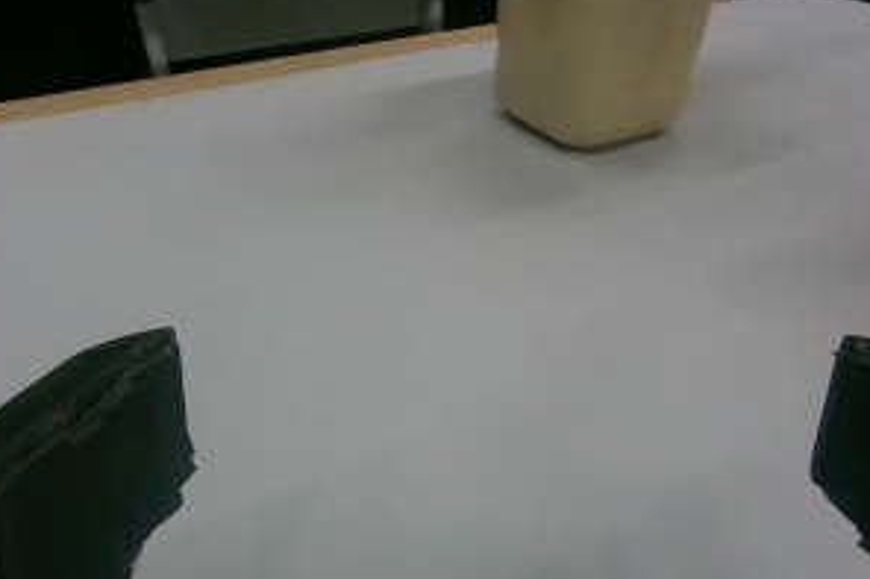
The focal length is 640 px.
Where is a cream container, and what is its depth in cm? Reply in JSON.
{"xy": [604, 51], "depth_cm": 28.3}
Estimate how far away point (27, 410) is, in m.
0.07
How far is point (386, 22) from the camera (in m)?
1.77
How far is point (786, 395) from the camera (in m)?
0.19
